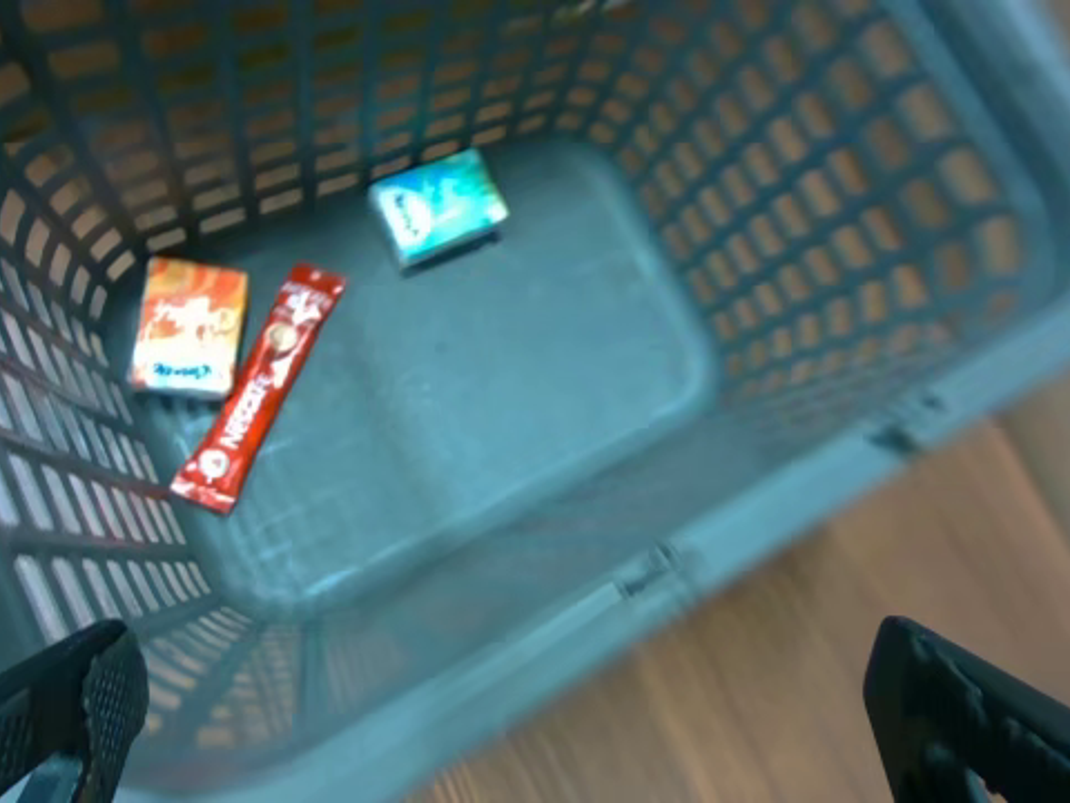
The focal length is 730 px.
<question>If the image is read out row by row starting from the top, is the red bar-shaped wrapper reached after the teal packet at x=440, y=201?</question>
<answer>yes</answer>
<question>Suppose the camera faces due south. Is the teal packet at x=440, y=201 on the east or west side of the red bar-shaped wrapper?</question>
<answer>west</answer>
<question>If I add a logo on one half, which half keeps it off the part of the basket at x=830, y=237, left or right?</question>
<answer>left</answer>
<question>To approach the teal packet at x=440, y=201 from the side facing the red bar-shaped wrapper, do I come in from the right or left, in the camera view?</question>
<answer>left</answer>
